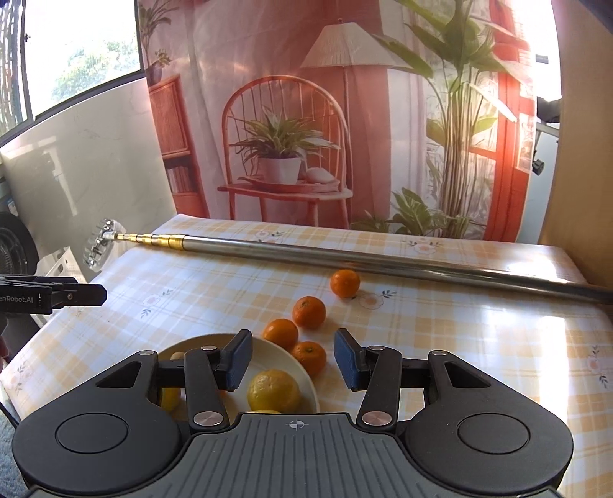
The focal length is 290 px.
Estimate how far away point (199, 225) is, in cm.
62.2
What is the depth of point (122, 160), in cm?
111.6
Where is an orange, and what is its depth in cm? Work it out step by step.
Location: (282, 331)
Opposite edges: (267, 324), (297, 339)
Size in the image = sqrt((297 - 267)^2 + (339 - 324)^2) = 34 px
Physical size ≈ 3.5 cm
Distance from the camera = focal length * physical size / size in the image = 290 * 3.5 / 34 = 29.9 cm
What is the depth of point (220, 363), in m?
0.098
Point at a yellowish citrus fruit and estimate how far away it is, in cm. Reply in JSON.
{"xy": [273, 389], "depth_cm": 21.6}
